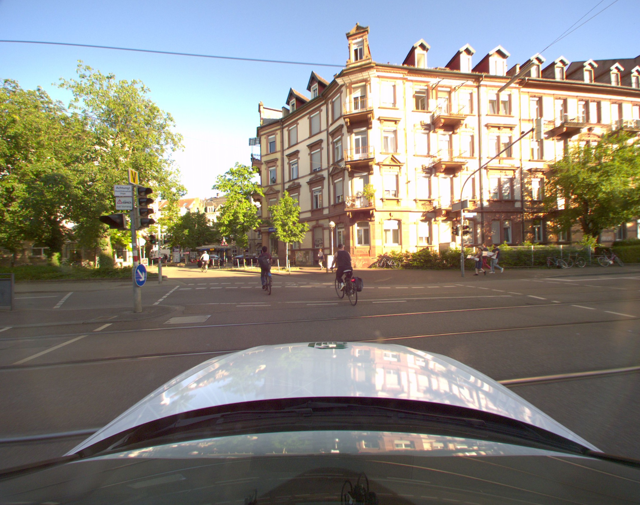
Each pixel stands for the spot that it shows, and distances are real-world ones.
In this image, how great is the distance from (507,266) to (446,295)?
10.9 m

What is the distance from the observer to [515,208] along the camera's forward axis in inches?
811

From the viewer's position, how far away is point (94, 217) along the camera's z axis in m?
15.8

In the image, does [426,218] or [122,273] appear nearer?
[122,273]

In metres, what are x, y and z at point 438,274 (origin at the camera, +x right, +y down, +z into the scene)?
(7.12, 1.46, 14.92)

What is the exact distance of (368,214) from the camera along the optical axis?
19010 mm

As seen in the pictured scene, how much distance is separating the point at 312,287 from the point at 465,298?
5963mm

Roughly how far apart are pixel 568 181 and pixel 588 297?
14244mm

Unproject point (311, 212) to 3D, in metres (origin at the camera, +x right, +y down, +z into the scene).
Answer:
(-1.26, -3.74, 23.50)

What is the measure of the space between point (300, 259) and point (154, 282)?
12.7 m

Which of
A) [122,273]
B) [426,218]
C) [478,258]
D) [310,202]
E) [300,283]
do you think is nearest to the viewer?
[300,283]

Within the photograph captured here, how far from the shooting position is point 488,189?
20.3 meters

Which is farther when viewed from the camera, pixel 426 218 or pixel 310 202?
pixel 310 202

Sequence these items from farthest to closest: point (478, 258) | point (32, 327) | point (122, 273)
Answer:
point (122, 273) → point (478, 258) → point (32, 327)

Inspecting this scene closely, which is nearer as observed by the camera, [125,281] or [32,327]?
[32,327]

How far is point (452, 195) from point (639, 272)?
37.1 ft

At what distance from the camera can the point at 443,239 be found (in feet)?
65.8

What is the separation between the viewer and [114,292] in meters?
10.4

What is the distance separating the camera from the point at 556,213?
2128 centimetres

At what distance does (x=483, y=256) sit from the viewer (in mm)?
13611

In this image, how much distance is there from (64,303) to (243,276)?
9.22m

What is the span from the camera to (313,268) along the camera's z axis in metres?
21.3

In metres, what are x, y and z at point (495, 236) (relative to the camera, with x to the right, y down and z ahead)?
(14.69, -1.20, 20.57)
